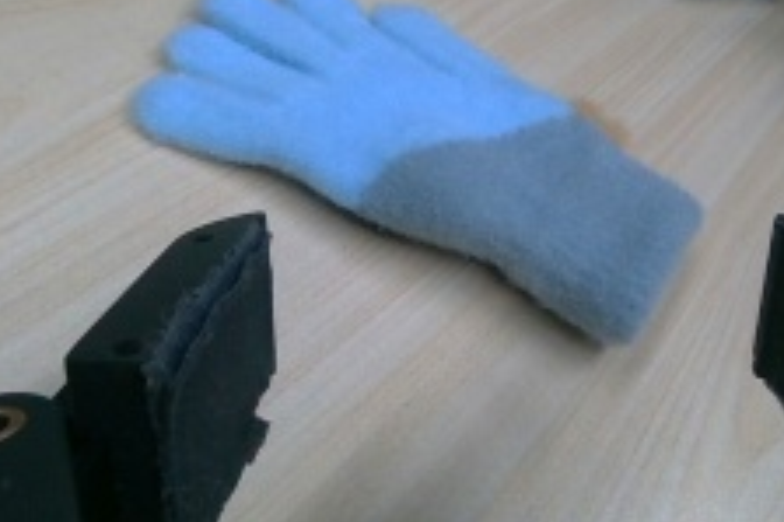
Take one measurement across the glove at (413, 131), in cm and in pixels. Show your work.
Physical span ≈ 13.0 cm
Endpoints: (189, 29), (680, 253)
Apparent span = √((680 - 189)² + (253 - 29)²) = 540 px
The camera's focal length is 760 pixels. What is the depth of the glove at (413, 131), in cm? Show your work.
Depth = focal length · physical span / apparent span = 760 · 13.0 / 540 = 18.3 cm
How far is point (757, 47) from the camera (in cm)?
28.1
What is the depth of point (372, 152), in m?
0.170
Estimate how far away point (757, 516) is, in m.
0.156
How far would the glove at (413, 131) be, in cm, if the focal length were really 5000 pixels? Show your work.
Depth = focal length · physical span / apparent span = 5000 · 13.0 / 540 = 120.4 cm
